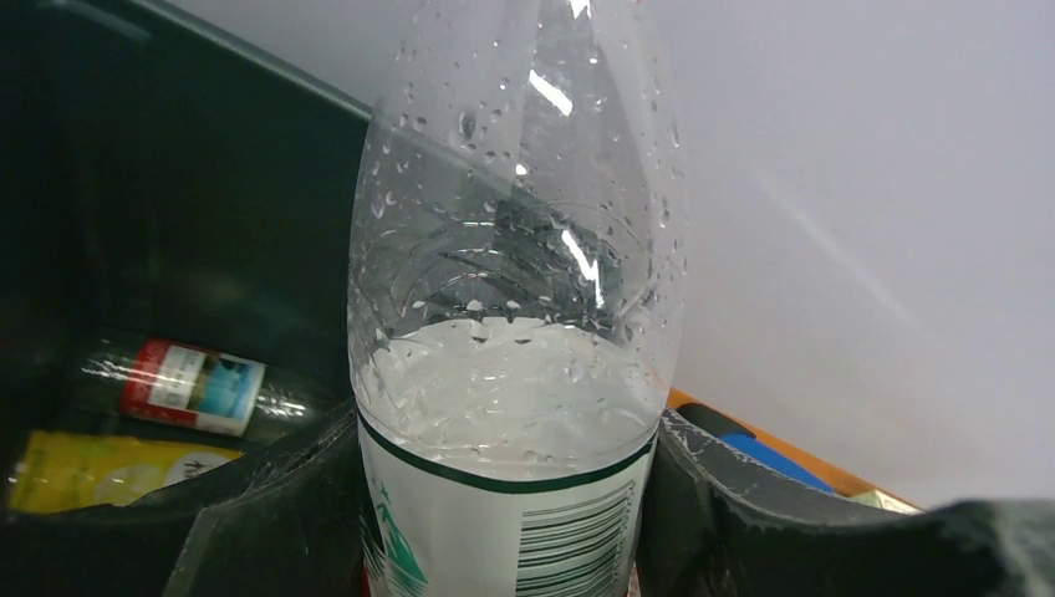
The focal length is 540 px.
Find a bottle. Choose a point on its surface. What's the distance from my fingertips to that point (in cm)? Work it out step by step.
Where the fingertips would meet: pixel (508, 390), depth ≈ 14.8 cm
Bottle: pixel (156, 379), depth ≈ 40.2 cm
Forward = object depth − fingertip depth = 40.2 − 14.8 = 25.4 cm
Right of the fingertips ≈ -28.0 cm
Down from the fingertips ≈ 3.4 cm
Straight-line distance = √(forward² + right² + down²) = √(25.4² + (-28.0)² + 3.4²) = 38.0 cm
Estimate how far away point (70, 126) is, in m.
0.268
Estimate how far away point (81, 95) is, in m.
0.258
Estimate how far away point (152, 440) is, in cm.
39.8
